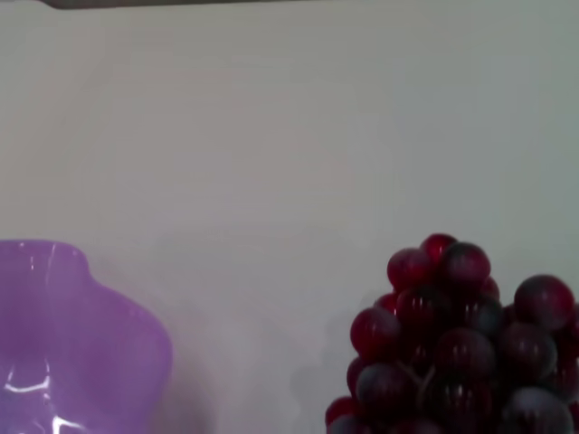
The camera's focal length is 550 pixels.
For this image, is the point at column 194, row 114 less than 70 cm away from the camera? yes
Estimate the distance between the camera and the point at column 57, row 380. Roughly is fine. 25 cm
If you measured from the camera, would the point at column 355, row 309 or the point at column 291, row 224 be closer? the point at column 355, row 309
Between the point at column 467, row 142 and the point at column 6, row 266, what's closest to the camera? the point at column 6, row 266
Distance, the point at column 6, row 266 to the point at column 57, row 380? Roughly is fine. 6 cm
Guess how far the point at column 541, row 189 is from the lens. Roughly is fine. 30 cm
